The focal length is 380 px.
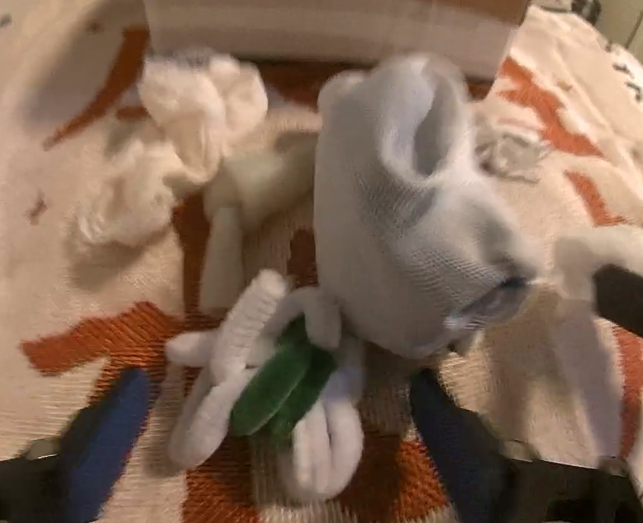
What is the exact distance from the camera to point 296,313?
0.105 m

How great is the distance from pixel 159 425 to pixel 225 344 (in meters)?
0.042

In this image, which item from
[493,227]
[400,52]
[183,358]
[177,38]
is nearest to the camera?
[493,227]

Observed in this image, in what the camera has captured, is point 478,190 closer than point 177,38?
Yes

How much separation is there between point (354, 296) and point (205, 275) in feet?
0.188

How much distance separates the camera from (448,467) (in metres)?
0.081

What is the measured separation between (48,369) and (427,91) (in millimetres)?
152

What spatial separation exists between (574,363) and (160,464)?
15.7cm

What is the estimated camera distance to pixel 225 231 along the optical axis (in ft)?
0.441

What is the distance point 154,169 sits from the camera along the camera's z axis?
0.125 meters

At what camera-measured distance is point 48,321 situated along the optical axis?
0.387ft

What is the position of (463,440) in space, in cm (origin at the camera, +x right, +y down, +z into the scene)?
(3.5, 4.1, 8.0)

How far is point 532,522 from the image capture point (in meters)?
0.051

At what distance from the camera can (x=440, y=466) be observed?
8.5cm

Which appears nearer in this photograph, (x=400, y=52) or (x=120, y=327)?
(x=120, y=327)

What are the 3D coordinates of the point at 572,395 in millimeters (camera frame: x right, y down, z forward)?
(100, 51, 121)

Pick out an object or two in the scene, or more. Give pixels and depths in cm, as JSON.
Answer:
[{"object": "white sock", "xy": [405, 200], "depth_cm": 8.5}]

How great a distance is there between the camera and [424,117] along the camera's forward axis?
0.304ft
